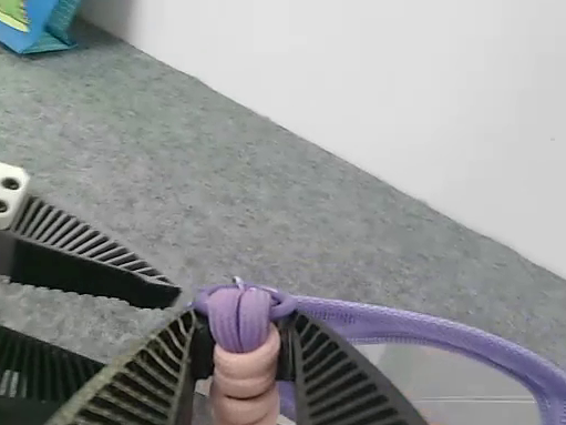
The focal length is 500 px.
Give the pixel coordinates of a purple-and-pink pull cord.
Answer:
(245, 391)

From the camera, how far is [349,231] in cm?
47.2

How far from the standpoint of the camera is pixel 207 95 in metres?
0.60

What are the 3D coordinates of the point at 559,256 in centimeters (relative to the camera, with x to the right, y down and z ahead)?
(29.7, 4.7, 55.2)

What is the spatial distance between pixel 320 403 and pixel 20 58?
588 millimetres

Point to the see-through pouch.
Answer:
(449,336)

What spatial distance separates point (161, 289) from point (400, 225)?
35.4 cm

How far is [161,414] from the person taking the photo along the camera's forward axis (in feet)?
0.30

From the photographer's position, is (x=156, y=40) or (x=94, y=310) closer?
(x=94, y=310)

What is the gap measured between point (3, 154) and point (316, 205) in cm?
28.6

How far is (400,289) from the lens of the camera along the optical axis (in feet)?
1.41

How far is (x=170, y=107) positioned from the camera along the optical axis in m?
0.56

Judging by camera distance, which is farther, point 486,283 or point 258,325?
point 486,283

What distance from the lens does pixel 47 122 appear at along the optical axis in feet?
1.59

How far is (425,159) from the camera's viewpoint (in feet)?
1.86

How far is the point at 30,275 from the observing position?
0.596 ft

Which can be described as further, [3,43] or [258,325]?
[3,43]

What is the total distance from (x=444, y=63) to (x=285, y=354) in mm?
456

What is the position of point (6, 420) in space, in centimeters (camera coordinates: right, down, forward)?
(-7.9, 5.9, 14.2)
